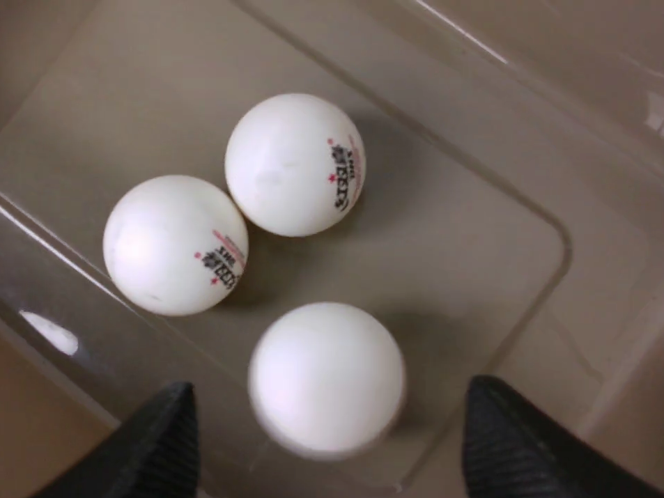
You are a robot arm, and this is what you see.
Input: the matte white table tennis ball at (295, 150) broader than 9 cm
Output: no
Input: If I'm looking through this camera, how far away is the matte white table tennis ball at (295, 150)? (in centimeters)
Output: Its depth is about 16.4 cm.
